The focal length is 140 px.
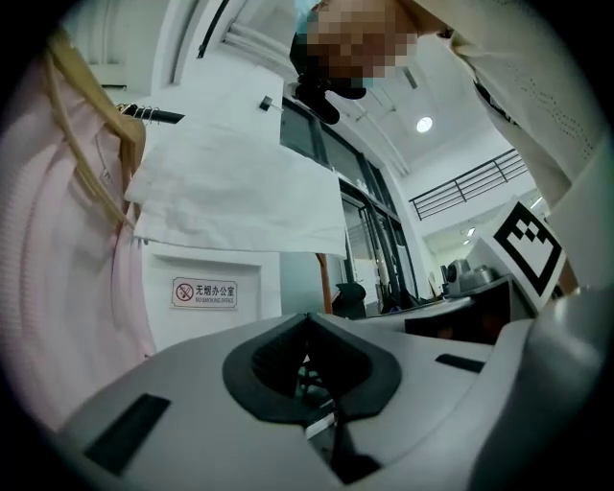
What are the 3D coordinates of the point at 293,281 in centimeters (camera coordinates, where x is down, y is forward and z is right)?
(30.6, 110.2, -10.2)

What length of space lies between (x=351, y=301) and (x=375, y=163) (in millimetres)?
4413

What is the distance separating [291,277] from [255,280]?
531mm

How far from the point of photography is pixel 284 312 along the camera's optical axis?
97.9 centimetres

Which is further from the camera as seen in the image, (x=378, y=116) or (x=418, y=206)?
(x=418, y=206)

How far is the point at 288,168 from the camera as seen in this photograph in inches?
11.45

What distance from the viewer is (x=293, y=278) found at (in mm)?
1110

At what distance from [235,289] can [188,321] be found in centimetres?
21.6

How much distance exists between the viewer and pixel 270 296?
596mm

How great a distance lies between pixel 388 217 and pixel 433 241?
3023 mm

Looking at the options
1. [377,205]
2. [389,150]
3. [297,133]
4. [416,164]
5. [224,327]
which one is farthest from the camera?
[416,164]

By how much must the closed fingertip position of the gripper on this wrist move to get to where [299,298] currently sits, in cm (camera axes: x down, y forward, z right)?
(38.9, 97.9, -5.9)

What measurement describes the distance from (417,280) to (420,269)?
0.258 m

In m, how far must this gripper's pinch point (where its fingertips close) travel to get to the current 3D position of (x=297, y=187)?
0.247

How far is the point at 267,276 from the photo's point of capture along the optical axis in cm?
61.5

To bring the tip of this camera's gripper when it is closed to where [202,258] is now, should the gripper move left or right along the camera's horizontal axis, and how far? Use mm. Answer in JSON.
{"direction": "left", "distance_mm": 382}

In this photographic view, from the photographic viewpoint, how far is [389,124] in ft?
10.525

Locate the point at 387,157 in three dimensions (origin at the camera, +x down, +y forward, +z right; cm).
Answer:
(-270.5, 391.1, 258.0)

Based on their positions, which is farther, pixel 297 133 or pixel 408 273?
pixel 408 273

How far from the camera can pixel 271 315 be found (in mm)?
575

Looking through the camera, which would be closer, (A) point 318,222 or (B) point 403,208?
(A) point 318,222

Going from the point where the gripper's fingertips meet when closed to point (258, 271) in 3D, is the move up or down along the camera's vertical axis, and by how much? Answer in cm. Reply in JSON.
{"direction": "down", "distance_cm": 7.5}

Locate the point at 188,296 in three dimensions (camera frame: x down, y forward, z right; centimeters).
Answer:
(19.7, 42.0, -42.3)

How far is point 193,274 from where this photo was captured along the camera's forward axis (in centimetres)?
45.3

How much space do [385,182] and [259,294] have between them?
459.2 cm

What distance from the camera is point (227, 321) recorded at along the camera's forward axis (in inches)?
18.83

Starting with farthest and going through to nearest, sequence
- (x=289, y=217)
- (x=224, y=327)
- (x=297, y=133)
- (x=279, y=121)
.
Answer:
1. (x=297, y=133)
2. (x=279, y=121)
3. (x=224, y=327)
4. (x=289, y=217)
